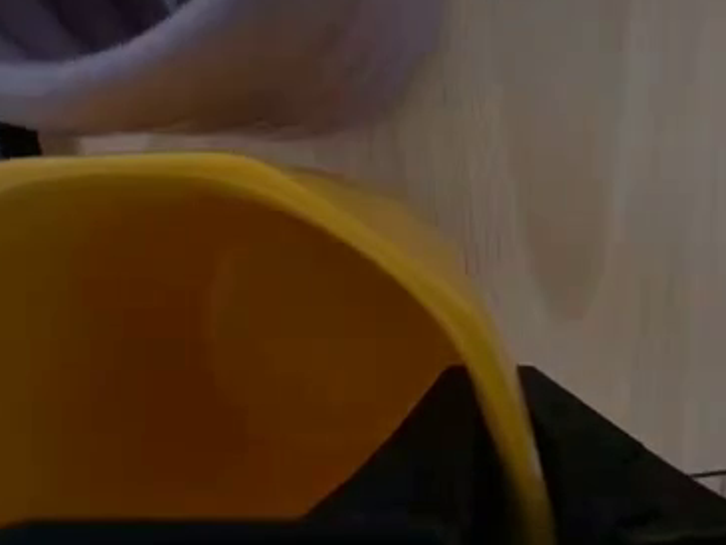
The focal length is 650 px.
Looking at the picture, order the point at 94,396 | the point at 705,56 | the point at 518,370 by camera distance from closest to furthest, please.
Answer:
the point at 518,370 < the point at 94,396 < the point at 705,56

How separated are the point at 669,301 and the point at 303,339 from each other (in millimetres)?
100

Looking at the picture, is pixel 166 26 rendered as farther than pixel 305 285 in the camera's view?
No

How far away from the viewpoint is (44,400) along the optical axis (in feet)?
0.387

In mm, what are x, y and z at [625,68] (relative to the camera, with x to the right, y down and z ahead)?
(67, -52, 159)

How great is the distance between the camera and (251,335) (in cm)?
14.9

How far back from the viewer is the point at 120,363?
132mm

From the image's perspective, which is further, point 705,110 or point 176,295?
point 705,110

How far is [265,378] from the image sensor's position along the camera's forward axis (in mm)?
152

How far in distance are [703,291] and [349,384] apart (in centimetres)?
10.0

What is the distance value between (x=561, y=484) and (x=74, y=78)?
7.3 cm

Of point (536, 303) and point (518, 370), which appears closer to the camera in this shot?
point (518, 370)

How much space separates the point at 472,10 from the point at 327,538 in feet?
0.510

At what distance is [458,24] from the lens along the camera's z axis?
0.544 feet

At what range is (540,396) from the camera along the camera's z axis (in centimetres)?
8.8

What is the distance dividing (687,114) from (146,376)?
144 millimetres

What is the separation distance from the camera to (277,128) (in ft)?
0.597

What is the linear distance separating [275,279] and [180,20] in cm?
7.1

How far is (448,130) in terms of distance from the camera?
0.563 ft

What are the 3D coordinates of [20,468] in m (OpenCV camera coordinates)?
(-0.056, 0.032, 0.112)

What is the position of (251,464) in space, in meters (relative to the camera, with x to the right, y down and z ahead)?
(-0.025, 0.043, 0.147)

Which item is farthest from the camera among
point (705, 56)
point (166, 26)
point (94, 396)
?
point (705, 56)

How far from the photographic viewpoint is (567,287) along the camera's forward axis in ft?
0.569
